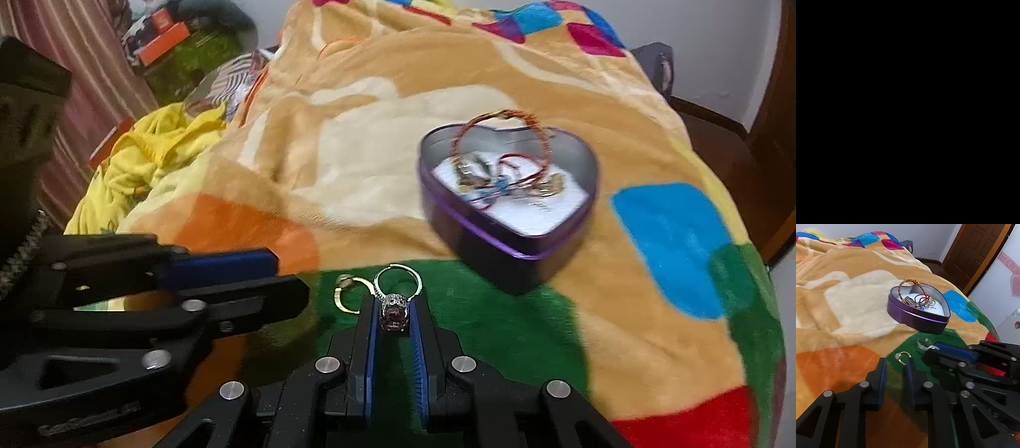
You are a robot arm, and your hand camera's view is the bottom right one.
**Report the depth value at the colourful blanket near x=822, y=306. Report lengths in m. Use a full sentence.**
The camera sees the colourful blanket near x=822, y=306 at a depth of 0.149 m.

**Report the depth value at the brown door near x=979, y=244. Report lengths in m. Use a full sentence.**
The camera sees the brown door near x=979, y=244 at a depth of 1.161 m.

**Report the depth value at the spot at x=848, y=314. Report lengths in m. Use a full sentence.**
The camera sees the spot at x=848, y=314 at a depth of 0.163 m.

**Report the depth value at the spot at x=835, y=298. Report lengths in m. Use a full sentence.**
The camera sees the spot at x=835, y=298 at a depth of 0.166 m.

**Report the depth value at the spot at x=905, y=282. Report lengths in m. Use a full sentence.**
The camera sees the spot at x=905, y=282 at a depth of 0.202 m.

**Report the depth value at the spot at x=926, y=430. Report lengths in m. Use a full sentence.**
The camera sees the spot at x=926, y=430 at a depth of 0.100 m.

